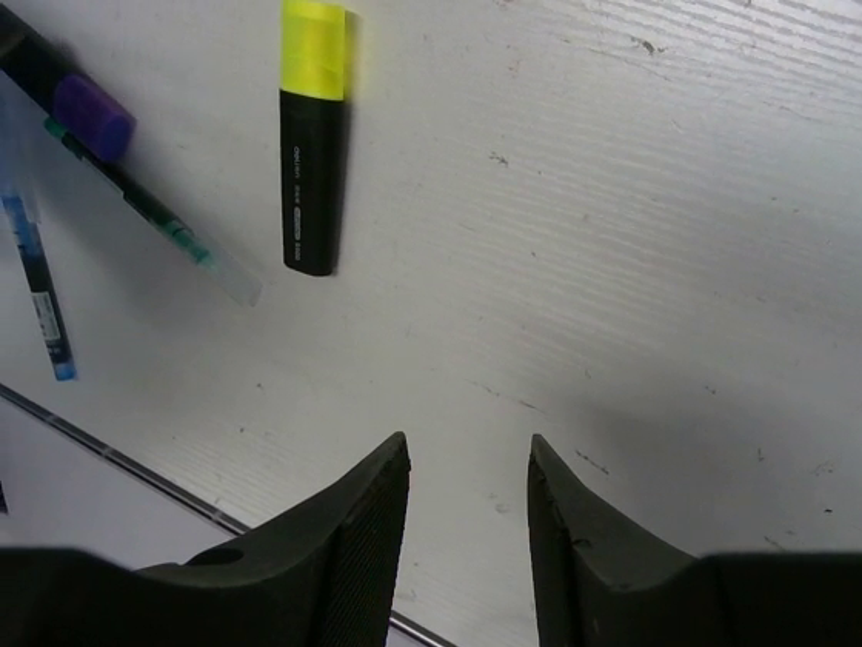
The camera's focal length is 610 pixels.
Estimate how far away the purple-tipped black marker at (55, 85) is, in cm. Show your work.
True span ≈ 2.5 cm
Endpoints: (40, 104), (74, 65)
Span in the image = √((74 - 40)² + (104 - 65)²) = 52 px
Depth = focal length · true span / span in the image = 610 · 2.5 / 52 = 29.3 cm
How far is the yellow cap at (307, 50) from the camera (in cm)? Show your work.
True span ≈ 2.4 cm
Endpoints: (282, 50), (347, 50)
Span in the image = 347 - 282 = 65 px
Depth = focal length · true span / span in the image = 610 · 2.4 / 65 = 22.5 cm
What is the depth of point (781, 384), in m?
0.212
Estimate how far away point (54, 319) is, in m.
0.364
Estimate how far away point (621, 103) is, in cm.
20.1
